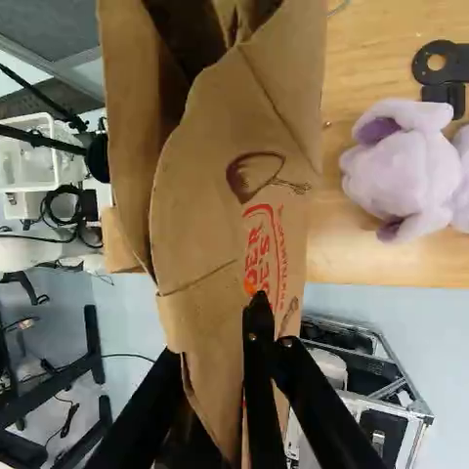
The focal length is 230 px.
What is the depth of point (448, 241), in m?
0.43
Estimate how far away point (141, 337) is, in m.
1.57
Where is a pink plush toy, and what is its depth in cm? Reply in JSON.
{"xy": [403, 168], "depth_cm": 28.1}
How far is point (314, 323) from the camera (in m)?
1.15
